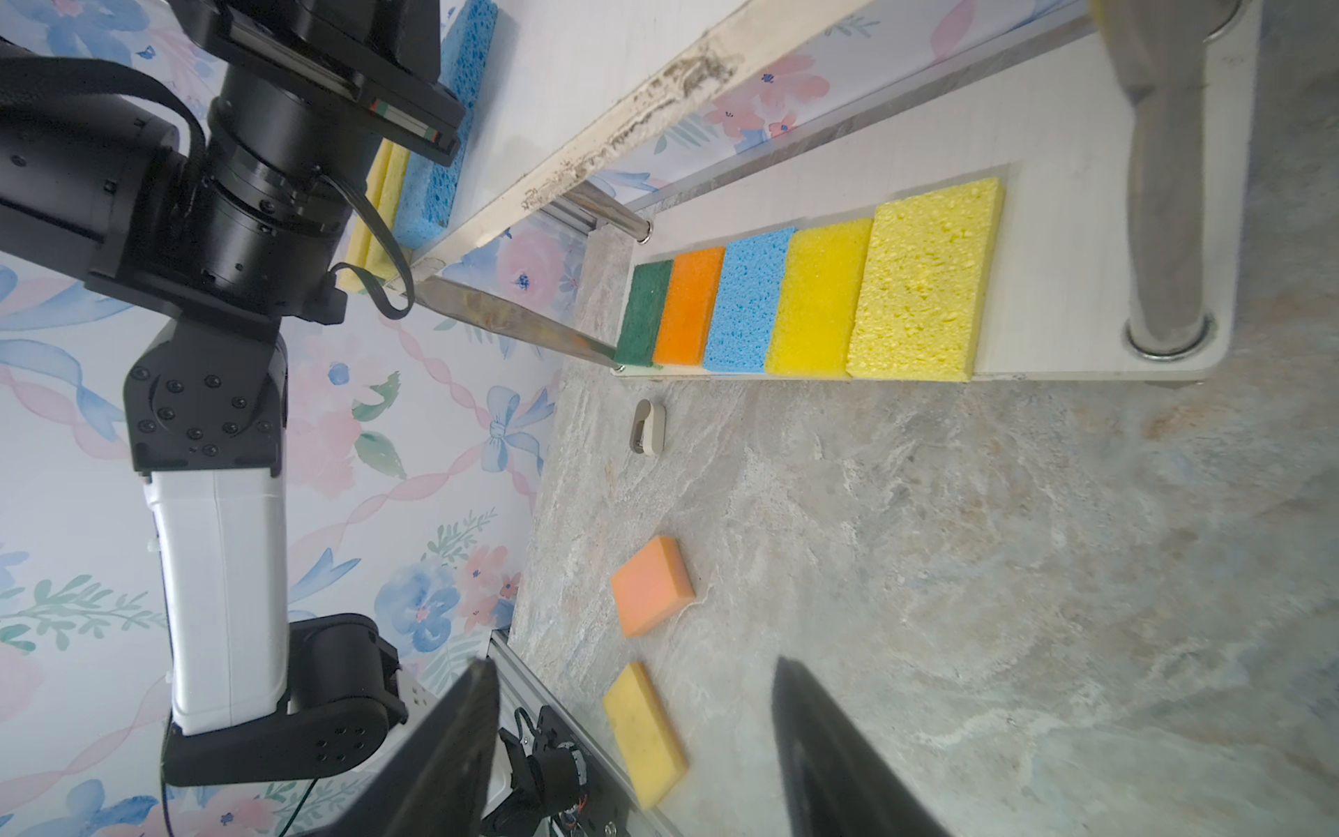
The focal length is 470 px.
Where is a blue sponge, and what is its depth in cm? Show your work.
Position in the image: (755, 257)
Opposite edges: (731, 372), (762, 235)
Size in pixels = √((762 − 731)² + (372 − 235)²) = 140 px
Real size ≈ 12.2 cm
Distance = focal length × real size / size in pixels = 470 × 12.2 / 140 = 41.0 cm
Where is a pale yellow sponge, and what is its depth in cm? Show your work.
Position in the image: (932, 239)
Opposite edges: (907, 378), (940, 190)
Size in pixels = √((940 − 907)² + (378 − 190)²) = 191 px
Real size ≈ 12.3 cm
Distance = focal length × real size / size in pixels = 470 × 12.3 / 191 = 30.3 cm
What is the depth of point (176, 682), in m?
0.28
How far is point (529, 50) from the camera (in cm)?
20.0
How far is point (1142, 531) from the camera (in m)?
0.28
